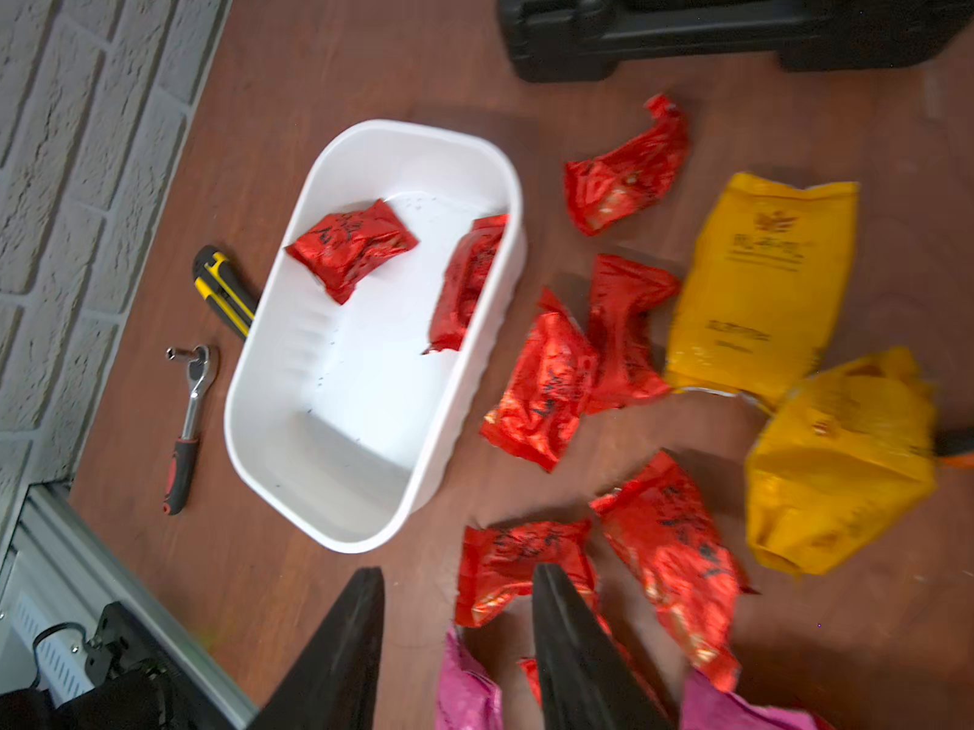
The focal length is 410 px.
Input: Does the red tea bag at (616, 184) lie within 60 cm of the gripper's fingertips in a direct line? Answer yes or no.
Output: Yes
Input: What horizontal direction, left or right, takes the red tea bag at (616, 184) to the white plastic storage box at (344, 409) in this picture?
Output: left
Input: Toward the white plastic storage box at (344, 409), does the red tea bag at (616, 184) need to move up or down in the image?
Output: down
